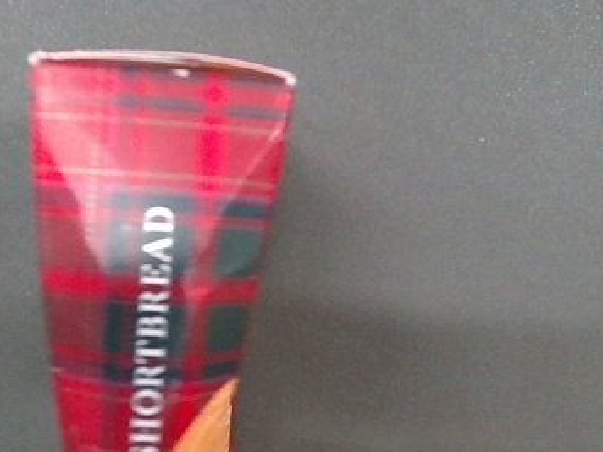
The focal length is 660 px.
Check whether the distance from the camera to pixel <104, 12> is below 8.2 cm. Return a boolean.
False
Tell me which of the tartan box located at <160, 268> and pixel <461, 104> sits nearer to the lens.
tartan box located at <160, 268>
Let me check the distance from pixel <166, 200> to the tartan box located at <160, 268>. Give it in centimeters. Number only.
1.0
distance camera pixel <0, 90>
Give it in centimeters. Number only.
18.6
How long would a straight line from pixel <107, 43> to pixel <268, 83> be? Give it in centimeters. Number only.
10.7
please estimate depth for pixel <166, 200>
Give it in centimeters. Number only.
9.6
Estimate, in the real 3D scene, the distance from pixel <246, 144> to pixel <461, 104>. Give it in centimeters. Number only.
13.0
